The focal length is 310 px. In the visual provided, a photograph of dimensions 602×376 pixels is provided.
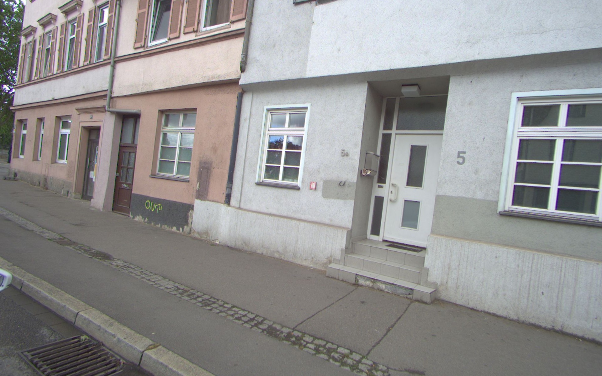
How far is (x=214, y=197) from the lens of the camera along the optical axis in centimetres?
742

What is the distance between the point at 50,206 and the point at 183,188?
4.85 meters

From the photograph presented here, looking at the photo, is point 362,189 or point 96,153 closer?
point 362,189

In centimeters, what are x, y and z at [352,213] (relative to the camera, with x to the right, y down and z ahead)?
(92, 30, 565)

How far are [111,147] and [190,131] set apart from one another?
348cm

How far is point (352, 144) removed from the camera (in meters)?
5.71

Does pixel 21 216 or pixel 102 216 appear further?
pixel 102 216

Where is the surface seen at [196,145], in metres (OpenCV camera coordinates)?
(-2.68, -1.24, 7.84)

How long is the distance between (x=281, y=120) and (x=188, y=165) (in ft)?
9.52

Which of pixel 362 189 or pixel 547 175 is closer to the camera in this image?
pixel 547 175

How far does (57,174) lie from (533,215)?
15.0m

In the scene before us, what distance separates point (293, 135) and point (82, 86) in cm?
949

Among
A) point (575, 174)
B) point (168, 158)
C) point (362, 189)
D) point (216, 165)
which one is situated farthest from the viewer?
point (168, 158)

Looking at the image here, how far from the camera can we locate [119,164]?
999 cm

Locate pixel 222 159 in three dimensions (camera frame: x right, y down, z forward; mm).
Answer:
(-1894, -852, 7344)

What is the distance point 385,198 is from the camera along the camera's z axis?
20.4ft

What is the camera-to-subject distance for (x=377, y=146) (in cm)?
632

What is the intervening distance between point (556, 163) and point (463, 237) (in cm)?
153

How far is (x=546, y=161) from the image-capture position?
428 cm

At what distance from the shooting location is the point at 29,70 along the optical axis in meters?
14.2

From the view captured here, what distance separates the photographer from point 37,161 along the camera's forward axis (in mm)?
13905

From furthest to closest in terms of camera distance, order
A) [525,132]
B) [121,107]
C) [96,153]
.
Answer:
[96,153] > [121,107] > [525,132]

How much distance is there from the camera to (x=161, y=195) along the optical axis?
843 cm
